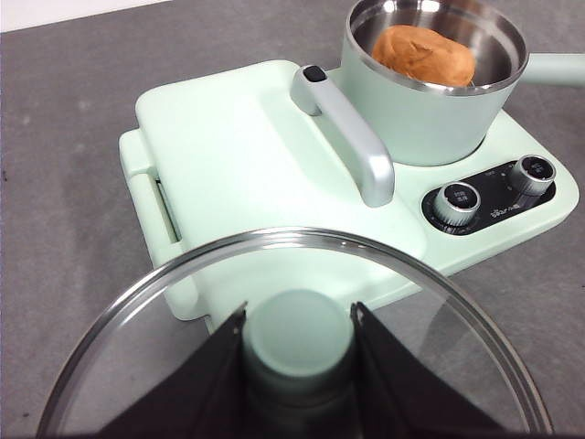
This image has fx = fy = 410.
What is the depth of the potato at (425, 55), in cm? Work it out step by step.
Real size ≈ 9.0 cm
Edge pixels: (375, 41), (475, 69)
Size in the image = sqrt((475 - 375)^2 + (69 - 41)^2) = 104 px
Distance from the camera = focal length * real size / size in the image = 410 * 9.0 / 104 = 35.5 cm
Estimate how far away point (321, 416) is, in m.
0.106
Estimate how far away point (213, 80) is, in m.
0.396
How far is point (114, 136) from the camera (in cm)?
46.8
